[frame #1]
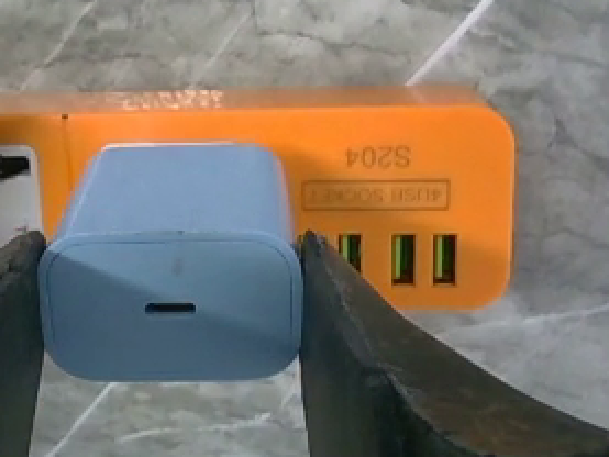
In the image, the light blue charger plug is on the left.
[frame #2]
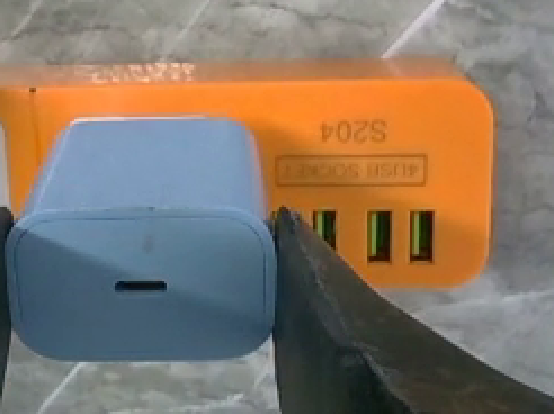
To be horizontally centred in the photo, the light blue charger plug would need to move right.
